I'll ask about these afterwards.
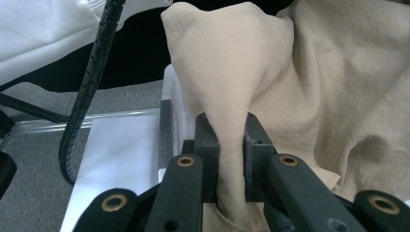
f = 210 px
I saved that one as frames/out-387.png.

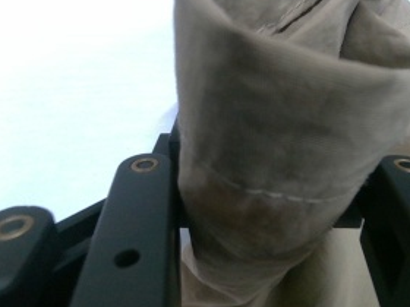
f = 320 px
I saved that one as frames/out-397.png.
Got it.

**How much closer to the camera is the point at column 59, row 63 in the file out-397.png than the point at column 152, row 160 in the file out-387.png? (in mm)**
97 mm

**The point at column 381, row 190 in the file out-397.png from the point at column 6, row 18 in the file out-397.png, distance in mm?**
Approx. 176 mm

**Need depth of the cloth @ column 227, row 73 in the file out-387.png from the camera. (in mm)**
Approx. 94 mm

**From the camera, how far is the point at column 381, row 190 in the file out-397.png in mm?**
Approx. 73 mm

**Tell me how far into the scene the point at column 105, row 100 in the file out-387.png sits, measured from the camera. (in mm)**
Approx. 1215 mm

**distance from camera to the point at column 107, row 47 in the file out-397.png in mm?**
Approx. 162 mm

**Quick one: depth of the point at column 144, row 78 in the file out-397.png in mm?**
Approx. 161 mm

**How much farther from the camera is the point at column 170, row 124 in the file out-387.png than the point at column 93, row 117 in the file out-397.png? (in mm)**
43 mm

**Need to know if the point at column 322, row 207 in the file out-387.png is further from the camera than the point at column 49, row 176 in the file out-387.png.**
No

